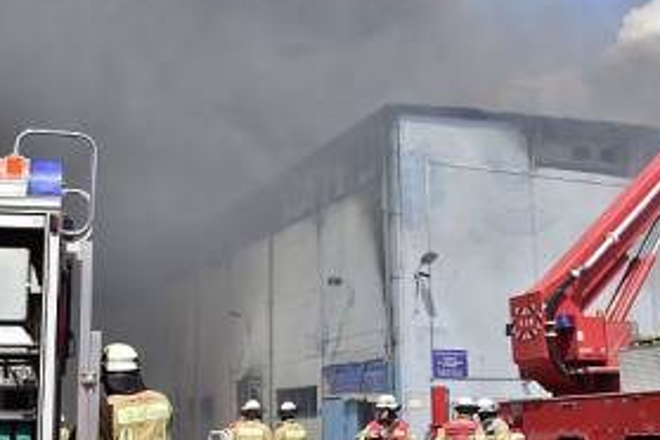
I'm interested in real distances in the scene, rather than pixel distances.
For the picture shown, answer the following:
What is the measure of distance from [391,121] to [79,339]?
70.6ft

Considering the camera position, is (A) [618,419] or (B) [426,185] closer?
(A) [618,419]

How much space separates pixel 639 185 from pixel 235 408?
2392 cm

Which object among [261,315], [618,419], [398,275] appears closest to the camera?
[618,419]

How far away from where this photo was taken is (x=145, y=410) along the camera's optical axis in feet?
17.7

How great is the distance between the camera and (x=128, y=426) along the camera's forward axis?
17.5 ft

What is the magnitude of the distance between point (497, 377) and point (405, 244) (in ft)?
13.9

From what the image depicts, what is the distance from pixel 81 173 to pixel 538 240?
1233cm

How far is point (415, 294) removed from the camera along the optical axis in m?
25.8

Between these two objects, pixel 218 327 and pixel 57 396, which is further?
pixel 218 327

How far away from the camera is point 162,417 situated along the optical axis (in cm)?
542

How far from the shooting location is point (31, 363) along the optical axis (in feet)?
16.9

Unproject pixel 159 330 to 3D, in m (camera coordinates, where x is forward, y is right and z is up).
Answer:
(44.51, -7.45, -4.81)

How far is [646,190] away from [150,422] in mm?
9990

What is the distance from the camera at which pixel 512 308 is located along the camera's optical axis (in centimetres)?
1401

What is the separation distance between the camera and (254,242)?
34.3 metres

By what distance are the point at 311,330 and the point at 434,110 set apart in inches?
302

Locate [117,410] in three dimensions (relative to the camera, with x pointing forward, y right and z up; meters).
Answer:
(5.34, -1.12, -1.00)

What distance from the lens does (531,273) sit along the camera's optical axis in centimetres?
2778

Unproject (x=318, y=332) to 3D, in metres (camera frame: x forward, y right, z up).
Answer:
(29.59, -0.35, -3.26)

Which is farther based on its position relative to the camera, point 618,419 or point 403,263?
point 403,263

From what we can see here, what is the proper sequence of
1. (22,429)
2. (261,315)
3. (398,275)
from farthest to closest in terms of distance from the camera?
(261,315)
(398,275)
(22,429)

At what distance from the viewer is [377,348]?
86.7ft
